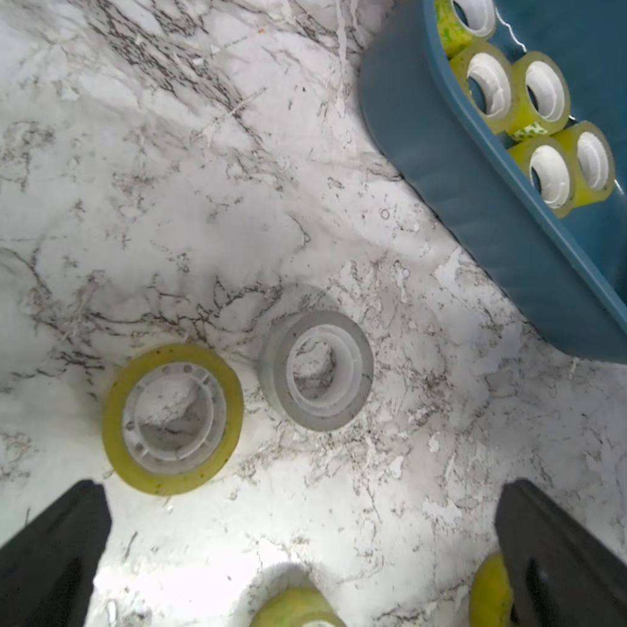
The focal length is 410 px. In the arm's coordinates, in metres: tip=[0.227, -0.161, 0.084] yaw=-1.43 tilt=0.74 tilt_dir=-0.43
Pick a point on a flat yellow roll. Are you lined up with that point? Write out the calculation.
Flat yellow roll: pixel (172, 419)
Where the gripper would land, going straight down: (222, 438)
Gap right in the image ≈ -0.014 m
Gap up in the image ≈ 0.004 m
Image right, in the arm's axes = (cos(yaw), sin(yaw)) = (cos(-1.43), sin(-1.43)) = (0.140, -0.990)
Image up, in the arm's axes = (-sin(yaw), cos(yaw)) = (0.990, 0.140)
Move = gap right × image right + gap up × image up = -0.014 × (0.140, -0.990) + 0.004 × (0.990, 0.140) = (0.002, 0.014) m
Goal = tip + move = (0.227, -0.161) + (0.002, 0.014) = (0.229, -0.147) m
Distance to move = √(0.002² + 0.014²) = 0.014 m
Lined up (within 0.02 m)? 0.014 < 0.02, so yes
